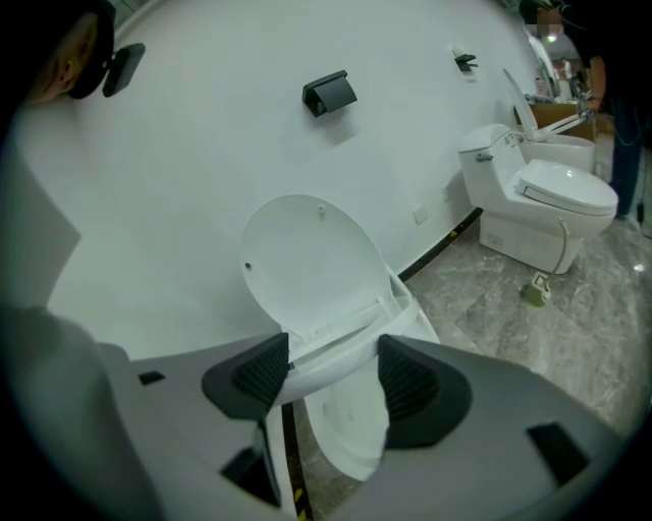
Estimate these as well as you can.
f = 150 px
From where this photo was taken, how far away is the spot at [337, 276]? ~404 mm
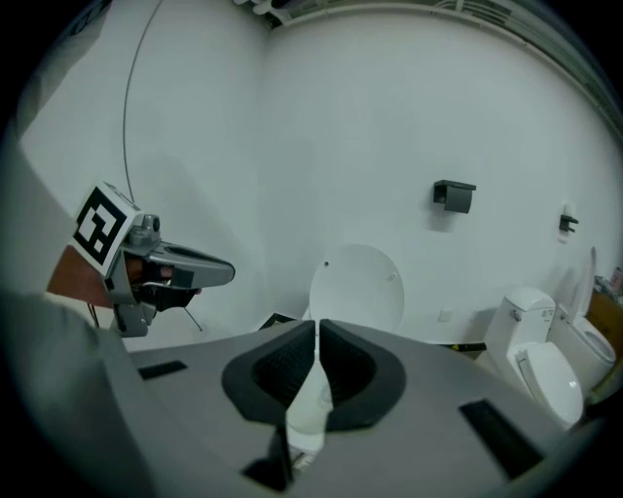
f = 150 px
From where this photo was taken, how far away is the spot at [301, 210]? ~844 mm
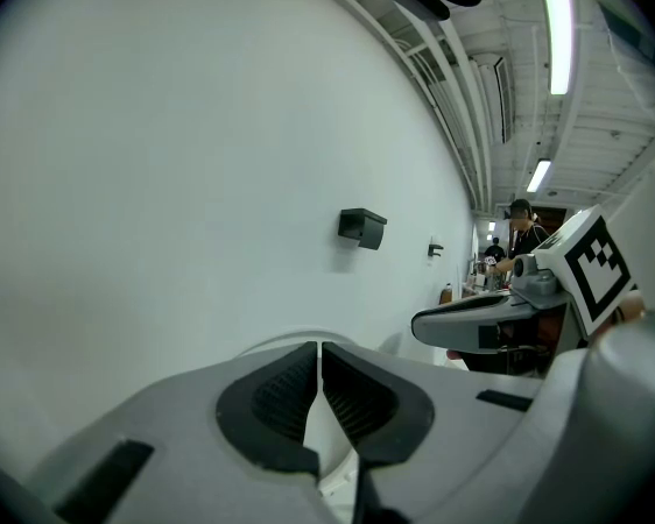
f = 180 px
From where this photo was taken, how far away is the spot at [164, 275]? ~300 mm
